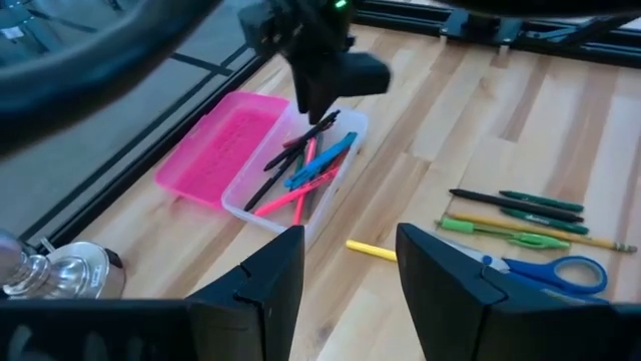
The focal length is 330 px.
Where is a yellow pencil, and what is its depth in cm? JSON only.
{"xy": [599, 242], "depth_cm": 34.8}
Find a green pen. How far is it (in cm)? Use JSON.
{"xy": [555, 204], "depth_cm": 38.2}
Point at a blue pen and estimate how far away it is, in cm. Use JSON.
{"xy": [303, 175], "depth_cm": 44.6}
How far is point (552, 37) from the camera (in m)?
0.536
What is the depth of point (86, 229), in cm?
48.7
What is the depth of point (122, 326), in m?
0.035
